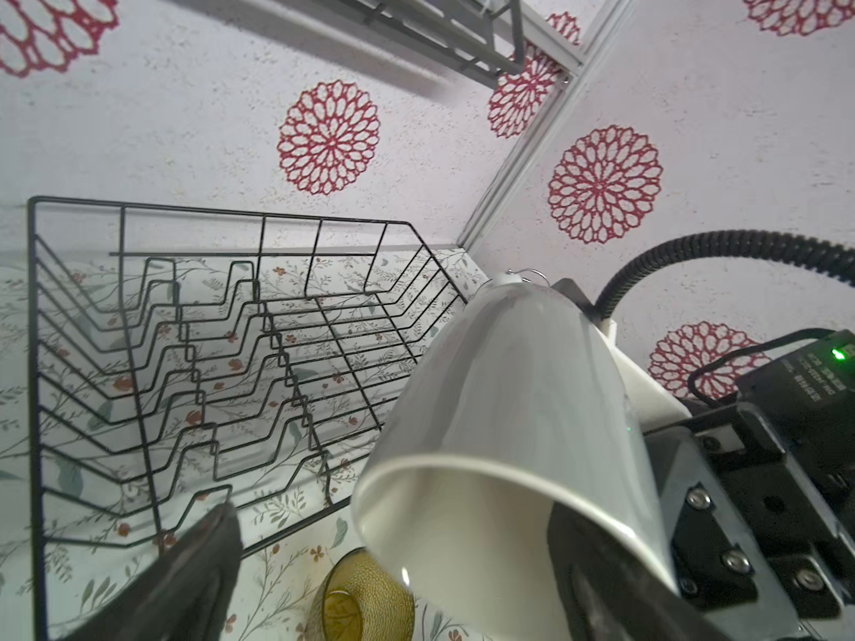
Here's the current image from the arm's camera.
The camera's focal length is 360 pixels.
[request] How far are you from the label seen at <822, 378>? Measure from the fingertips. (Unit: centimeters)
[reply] About 16.4 centimeters
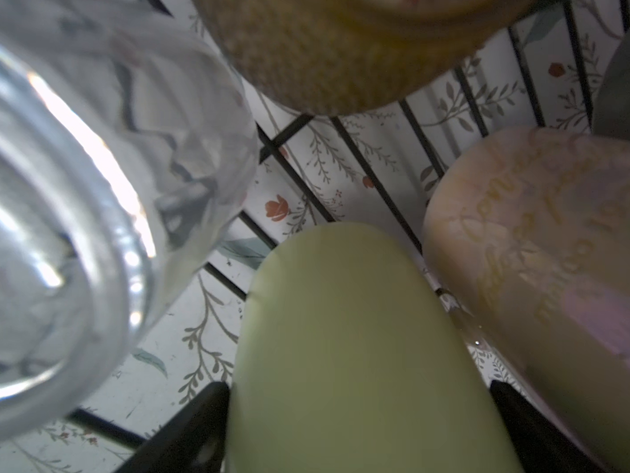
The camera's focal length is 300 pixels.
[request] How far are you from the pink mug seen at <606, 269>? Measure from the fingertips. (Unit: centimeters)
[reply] About 7.5 centimeters
